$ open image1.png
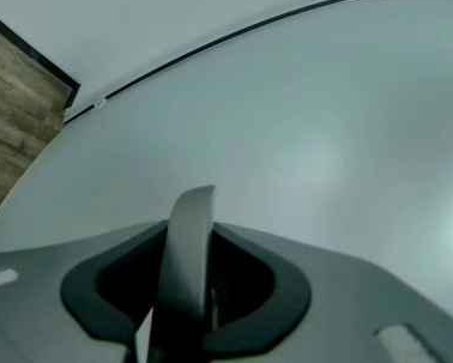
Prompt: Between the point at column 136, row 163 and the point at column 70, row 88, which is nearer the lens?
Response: the point at column 136, row 163

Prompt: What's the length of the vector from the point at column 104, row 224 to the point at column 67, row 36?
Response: 0.905 meters

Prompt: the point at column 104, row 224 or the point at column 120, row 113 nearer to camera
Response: the point at column 104, row 224

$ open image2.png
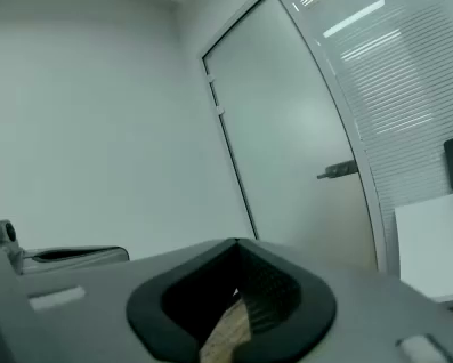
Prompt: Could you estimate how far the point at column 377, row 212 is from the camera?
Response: 0.693 meters

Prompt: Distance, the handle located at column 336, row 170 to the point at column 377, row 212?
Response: 0.309 meters

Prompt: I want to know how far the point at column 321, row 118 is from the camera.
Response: 0.822 meters

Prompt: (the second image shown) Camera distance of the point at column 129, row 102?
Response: 1.203 meters

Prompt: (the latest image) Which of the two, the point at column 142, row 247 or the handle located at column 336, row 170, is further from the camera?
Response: the point at column 142, row 247

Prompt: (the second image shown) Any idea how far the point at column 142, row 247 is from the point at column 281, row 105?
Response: 1.323 meters

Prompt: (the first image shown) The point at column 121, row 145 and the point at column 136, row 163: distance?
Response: 0.115 meters

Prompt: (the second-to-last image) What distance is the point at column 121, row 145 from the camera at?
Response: 0.544 meters

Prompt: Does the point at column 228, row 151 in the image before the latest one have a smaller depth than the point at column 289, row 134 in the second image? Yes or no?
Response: yes

